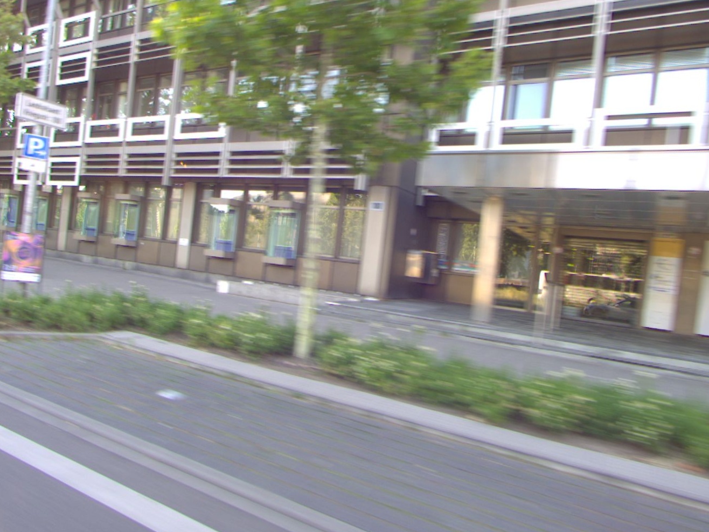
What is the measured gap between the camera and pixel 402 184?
15.1 meters

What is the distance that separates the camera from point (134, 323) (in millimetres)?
8540

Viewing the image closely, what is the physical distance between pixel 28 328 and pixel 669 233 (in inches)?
589

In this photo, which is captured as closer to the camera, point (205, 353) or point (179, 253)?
point (205, 353)

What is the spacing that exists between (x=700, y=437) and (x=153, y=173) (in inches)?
736

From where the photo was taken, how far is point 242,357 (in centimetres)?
721

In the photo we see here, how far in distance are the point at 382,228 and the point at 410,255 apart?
4.69 ft

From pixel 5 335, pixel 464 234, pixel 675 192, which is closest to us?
pixel 5 335

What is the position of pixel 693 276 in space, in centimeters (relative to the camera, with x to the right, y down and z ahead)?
(848, 27, 1417)

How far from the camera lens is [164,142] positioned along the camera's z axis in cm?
1927

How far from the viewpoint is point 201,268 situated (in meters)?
18.2

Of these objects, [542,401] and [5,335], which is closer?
[542,401]

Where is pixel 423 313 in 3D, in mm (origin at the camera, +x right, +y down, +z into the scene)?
(1551, 1067, 12384)

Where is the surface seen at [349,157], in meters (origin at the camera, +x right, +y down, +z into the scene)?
(-0.09, -1.59, 8.09)

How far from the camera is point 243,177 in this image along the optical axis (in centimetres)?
1602

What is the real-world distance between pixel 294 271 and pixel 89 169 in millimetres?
9728

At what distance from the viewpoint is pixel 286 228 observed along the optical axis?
54.0 ft

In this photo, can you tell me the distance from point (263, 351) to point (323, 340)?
1114 mm

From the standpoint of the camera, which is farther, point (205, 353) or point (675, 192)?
point (675, 192)

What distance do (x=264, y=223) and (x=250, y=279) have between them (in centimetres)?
276

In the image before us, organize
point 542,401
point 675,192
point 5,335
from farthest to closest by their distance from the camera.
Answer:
point 675,192
point 5,335
point 542,401

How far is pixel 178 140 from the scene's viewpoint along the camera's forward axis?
17575 mm

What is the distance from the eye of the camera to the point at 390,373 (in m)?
6.26
